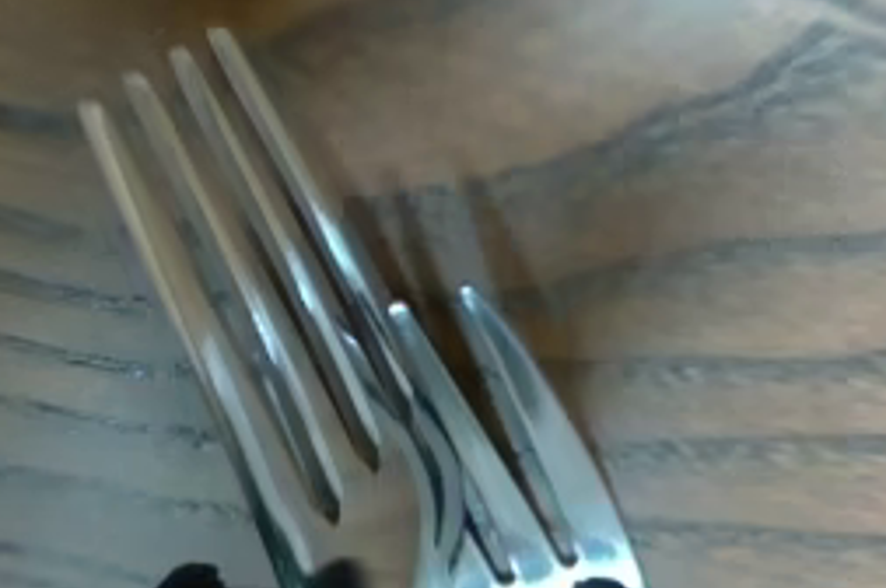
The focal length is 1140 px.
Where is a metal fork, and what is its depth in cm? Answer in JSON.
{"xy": [285, 344], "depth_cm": 10.0}
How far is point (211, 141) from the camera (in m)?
0.093
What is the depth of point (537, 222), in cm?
9.5
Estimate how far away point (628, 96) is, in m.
0.091
